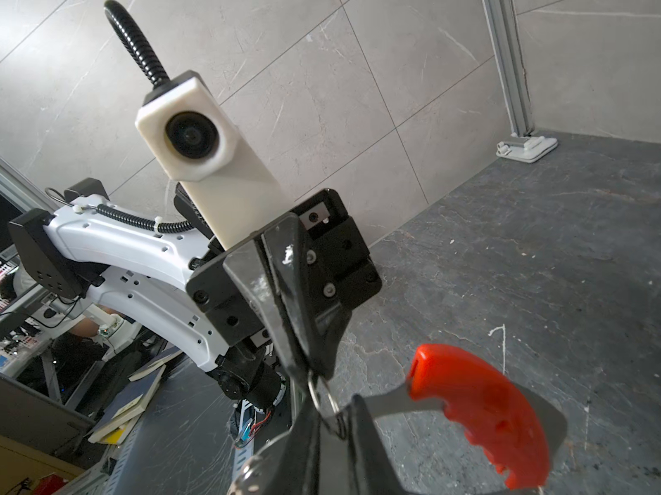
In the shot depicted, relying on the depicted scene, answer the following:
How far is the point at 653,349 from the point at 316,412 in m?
0.39

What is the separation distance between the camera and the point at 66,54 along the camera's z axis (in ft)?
1.74

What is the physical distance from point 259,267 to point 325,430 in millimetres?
73

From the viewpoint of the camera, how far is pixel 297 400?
0.49 metres

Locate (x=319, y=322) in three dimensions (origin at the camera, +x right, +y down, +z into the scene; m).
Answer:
(-0.005, 0.036, 0.142)

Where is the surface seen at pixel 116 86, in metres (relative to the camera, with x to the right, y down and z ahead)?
(-0.426, -0.302, 0.561)

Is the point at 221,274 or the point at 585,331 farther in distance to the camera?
the point at 585,331

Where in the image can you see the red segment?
[482, 416]

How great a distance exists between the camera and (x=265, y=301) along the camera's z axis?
112mm

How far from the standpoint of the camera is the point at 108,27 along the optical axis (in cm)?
52.4

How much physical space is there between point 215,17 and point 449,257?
24.57 inches

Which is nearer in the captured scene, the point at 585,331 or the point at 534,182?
the point at 585,331

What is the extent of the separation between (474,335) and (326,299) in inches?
12.88

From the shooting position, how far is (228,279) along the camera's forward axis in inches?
6.02

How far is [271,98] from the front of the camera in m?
0.61

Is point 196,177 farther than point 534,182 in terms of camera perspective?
No

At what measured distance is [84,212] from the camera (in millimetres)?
318

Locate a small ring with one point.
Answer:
(323, 398)

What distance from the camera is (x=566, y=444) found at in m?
0.27
